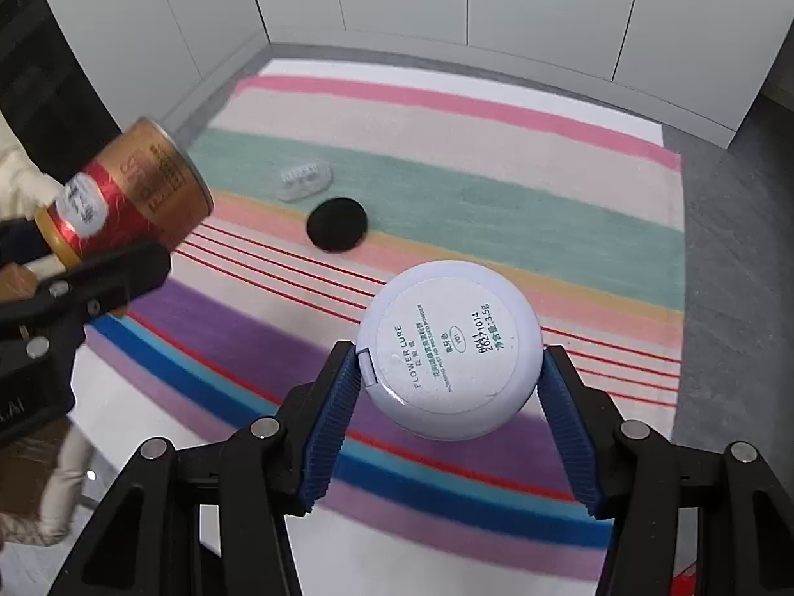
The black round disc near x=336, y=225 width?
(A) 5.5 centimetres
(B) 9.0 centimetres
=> (A) 5.5 centimetres
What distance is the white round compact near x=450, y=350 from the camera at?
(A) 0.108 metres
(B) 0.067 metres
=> (A) 0.108 metres
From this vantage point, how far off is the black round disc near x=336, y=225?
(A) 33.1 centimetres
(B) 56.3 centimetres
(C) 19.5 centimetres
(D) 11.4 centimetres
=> (A) 33.1 centimetres
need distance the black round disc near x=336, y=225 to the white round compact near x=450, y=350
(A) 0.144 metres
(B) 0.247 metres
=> (B) 0.247 metres
